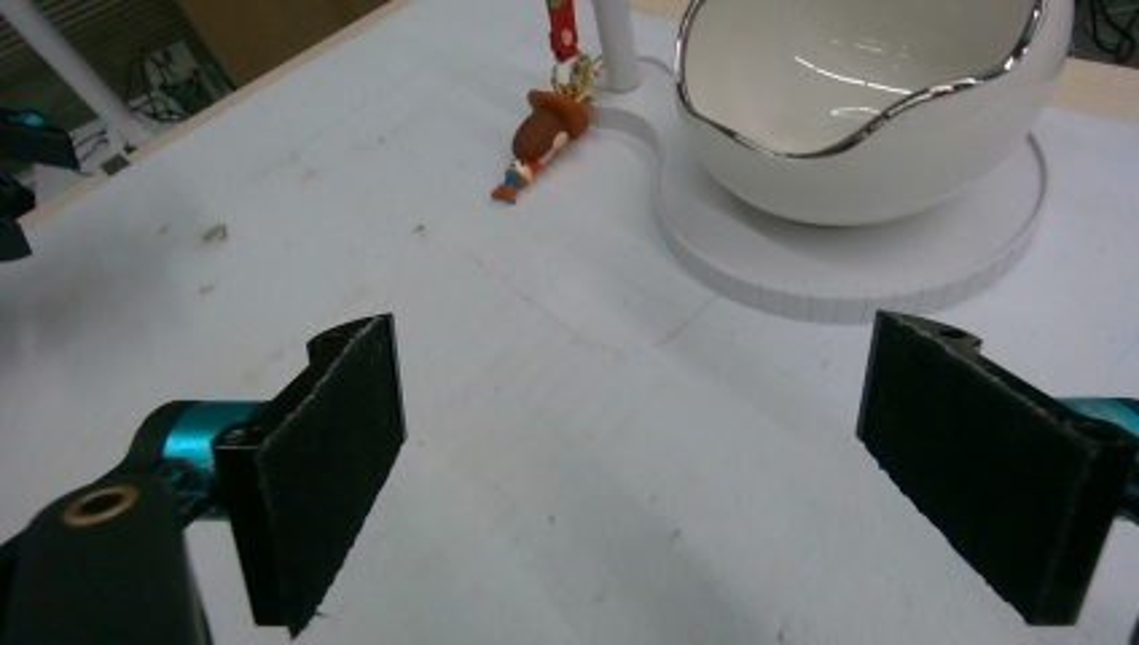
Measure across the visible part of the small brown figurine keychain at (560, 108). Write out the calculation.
Real span ≈ 3.7 cm
Endpoints: (528, 99), (588, 116)
Apparent span = √((588 − 528)² + (116 − 99)²) = 62 px
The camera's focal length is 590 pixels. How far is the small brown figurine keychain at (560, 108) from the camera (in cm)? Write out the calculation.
Depth = focal length × real span ÷ apparent span = 590 × 3.7 ÷ 62 = 35.2 cm
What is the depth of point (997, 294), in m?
0.227
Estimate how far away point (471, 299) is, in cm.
28.9
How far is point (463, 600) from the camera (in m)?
0.198
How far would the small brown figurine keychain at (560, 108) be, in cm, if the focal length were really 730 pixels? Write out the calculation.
Depth = focal length × real span ÷ apparent span = 730 × 3.7 ÷ 62 = 43.6 cm
